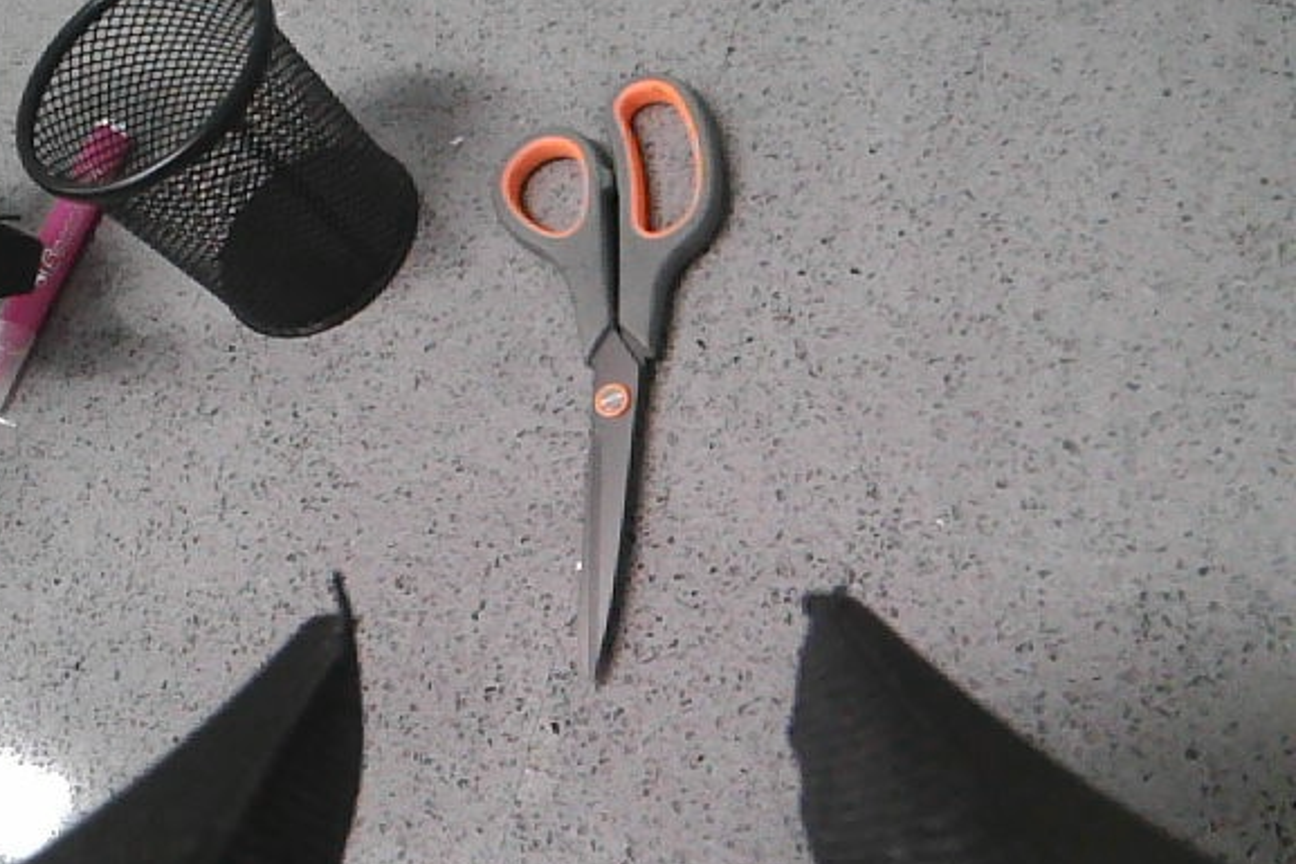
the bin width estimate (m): 0.075
